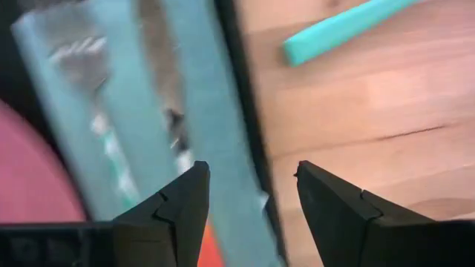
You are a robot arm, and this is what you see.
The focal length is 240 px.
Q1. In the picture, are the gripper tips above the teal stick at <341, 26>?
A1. No.

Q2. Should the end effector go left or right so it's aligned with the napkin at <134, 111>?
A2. Pretty sure it's left.

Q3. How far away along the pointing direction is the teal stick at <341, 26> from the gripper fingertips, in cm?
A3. 8.6cm.

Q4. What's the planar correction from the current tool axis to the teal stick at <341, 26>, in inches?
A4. Go 2.4in to the right and 2.6in up.

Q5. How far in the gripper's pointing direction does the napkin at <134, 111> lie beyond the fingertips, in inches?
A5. Close to 2.5in.

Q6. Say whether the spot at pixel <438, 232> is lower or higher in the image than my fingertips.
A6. In the image, the spot at pixel <438, 232> appears lower than the fingertips.

